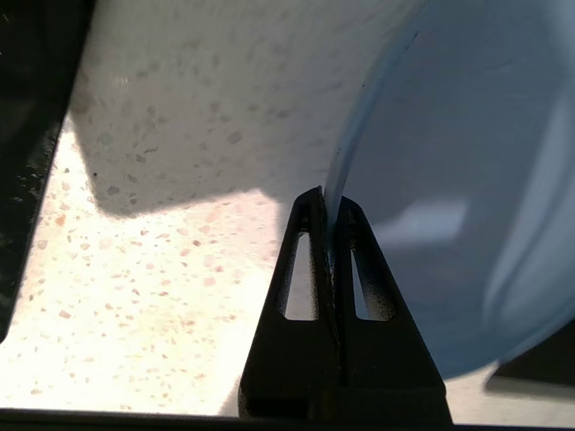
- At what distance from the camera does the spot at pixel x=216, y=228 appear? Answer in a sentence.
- In this image, the depth of the spot at pixel x=216, y=228 is roughly 15.0 centimeters.
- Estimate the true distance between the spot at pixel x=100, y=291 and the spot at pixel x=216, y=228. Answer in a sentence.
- A string stretched from the spot at pixel x=100, y=291 to the spot at pixel x=216, y=228 would measure 5.0 centimeters.
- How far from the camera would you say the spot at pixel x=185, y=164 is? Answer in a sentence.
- Seen from the camera, the spot at pixel x=185, y=164 lies at a depth of 13.4 centimeters.
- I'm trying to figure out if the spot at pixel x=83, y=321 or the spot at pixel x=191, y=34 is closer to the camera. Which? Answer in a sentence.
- The nearer to the camera, of the spot at pixel x=83, y=321 and the spot at pixel x=191, y=34, is the spot at pixel x=191, y=34.
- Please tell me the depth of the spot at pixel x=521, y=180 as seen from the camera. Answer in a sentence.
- The distance between the lens and the spot at pixel x=521, y=180 is 17.9 centimeters.
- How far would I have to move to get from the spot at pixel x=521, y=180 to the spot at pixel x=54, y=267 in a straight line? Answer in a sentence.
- Taking depth into account, the spot at pixel x=521, y=180 and the spot at pixel x=54, y=267 are 19.8 centimeters apart.
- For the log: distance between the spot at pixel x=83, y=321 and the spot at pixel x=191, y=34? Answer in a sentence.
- A straight line from the spot at pixel x=83, y=321 to the spot at pixel x=191, y=34 would be 11.2 centimeters long.
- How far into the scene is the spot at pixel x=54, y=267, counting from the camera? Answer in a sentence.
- The estimated depth of the spot at pixel x=54, y=267 from the camera is 13.5 centimeters.
